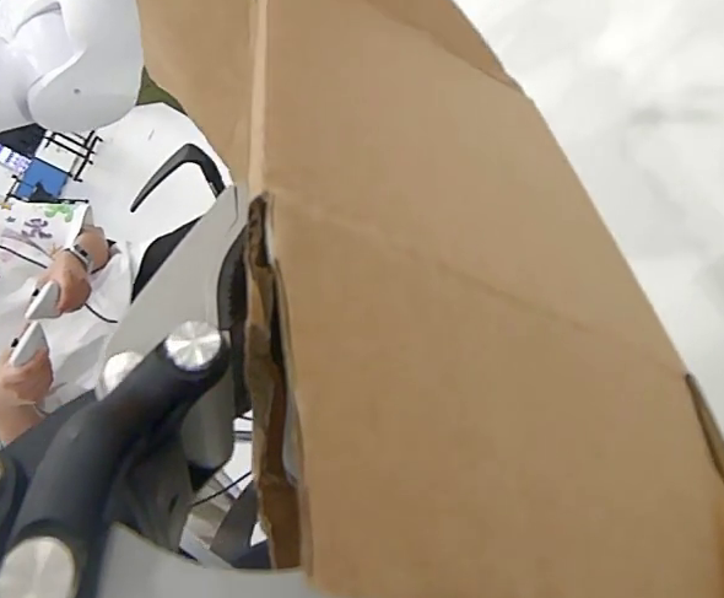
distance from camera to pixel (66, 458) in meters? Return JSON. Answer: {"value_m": 0.070}
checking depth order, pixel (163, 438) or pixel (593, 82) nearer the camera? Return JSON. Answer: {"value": "pixel (163, 438)"}
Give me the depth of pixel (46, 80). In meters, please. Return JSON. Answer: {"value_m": 0.442}
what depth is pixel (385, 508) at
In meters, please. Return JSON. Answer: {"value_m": 0.069}
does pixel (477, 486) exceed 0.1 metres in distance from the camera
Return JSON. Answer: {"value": false}
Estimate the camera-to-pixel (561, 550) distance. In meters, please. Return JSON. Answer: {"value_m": 0.078}
